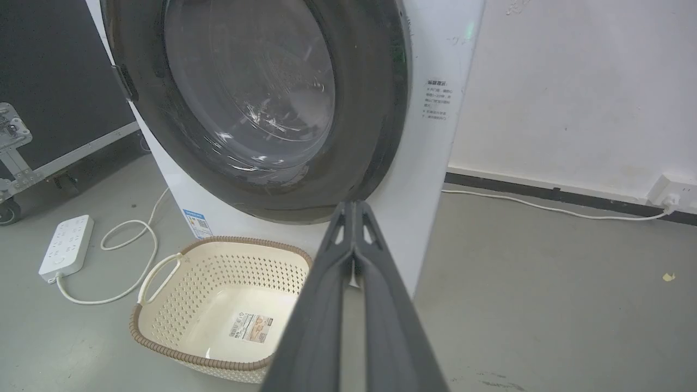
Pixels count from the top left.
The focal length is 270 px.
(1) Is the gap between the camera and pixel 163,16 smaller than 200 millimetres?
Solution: no
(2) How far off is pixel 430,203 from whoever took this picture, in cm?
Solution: about 40.7 centimetres
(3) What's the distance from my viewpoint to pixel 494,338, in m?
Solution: about 0.550 metres
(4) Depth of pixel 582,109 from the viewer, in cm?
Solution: about 70.5 centimetres
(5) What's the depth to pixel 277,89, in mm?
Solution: about 434 millimetres
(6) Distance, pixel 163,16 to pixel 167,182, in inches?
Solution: about 14.8 inches
